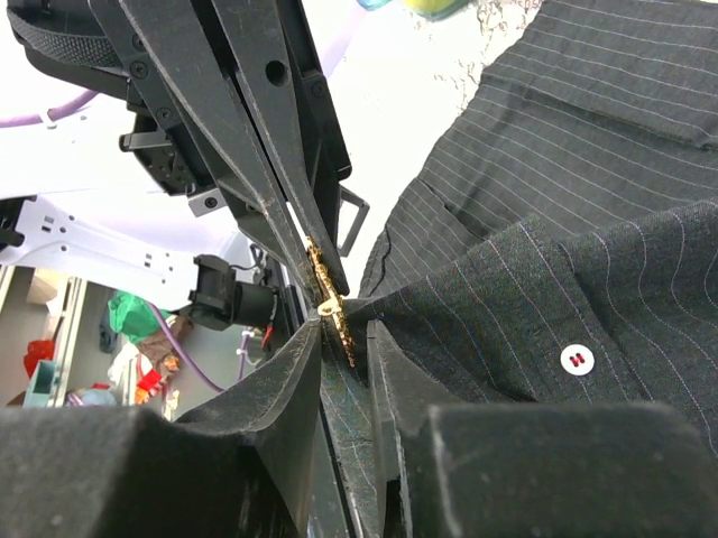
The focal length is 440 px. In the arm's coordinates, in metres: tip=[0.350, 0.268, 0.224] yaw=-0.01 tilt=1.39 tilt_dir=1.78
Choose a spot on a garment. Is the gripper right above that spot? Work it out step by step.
Garment: at (519, 251)
Where the gripper would land: (344, 329)
Gap right in the picture ≈ 0.035 m
Gap up in the picture ≈ 0.035 m
Picture right, in the arm's axes = (cos(yaw), sin(yaw)) = (cos(-0.01), sin(-0.01)) = (1.000, -0.010)
Picture up, in the arm's axes = (-sin(yaw), cos(yaw)) = (0.010, 1.000)
Move = gap right · picture right + gap up · picture up = 0.035 · (1.000, -0.010) + 0.035 · (0.010, 1.000) = (0.035, 0.035) m
New position = tip + move = (0.350, 0.268) + (0.035, 0.035) = (0.385, 0.303) m
Length of the move = √(0.035² + 0.035²) = 0.049 m
Lined up (within 0.02 m)? 0.049 ≥ 0.02, so no
